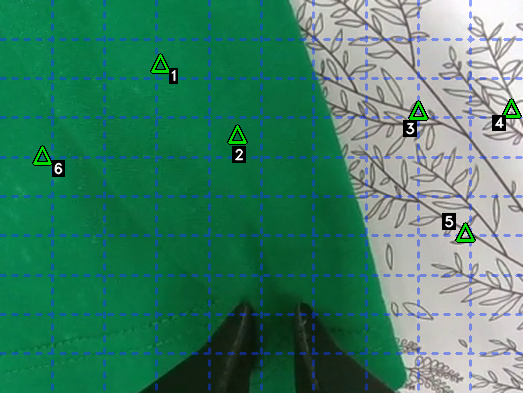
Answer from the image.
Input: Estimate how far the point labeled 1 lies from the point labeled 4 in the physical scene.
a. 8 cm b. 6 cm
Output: a. 8 cm
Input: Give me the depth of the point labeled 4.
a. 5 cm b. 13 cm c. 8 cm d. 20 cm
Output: b. 13 cm
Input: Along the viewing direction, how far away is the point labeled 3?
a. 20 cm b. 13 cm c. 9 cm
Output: b. 13 cm
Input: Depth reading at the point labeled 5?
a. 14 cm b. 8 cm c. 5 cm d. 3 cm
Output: a. 14 cm
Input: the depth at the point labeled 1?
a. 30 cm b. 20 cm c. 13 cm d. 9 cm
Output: c. 13 cm
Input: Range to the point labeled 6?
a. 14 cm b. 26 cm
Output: a. 14 cm
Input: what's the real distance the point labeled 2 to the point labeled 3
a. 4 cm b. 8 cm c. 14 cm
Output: a. 4 cm
